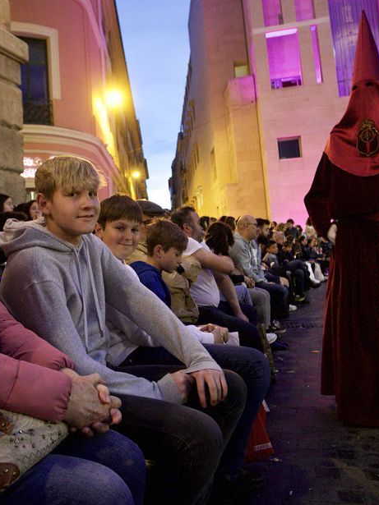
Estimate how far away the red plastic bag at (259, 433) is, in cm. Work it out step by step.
Edge pixels: (261, 404), (261, 461)
Physical size ≈ 33.8 cm
Size in the image = 461 − 404 = 57 px
Focal length ≈ 460 px
Distance from the camera = focal length × physical size ÷ size in the image = 460 × 33.8 ÷ 57 = 272.8 cm
